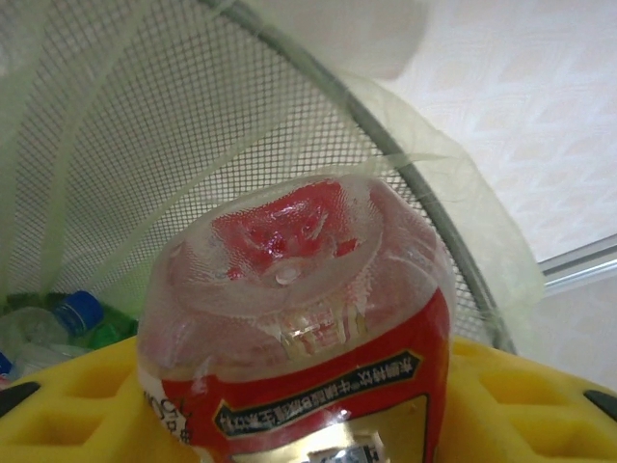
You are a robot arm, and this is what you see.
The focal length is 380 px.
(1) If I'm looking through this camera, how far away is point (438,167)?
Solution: 17.9 cm
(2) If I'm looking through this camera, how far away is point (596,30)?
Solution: 23.5 cm
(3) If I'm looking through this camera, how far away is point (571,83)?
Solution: 26.8 cm
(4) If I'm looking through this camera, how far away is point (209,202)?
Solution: 21.1 cm
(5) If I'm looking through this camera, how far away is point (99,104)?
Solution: 14.8 cm
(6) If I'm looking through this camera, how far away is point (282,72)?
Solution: 15.8 cm
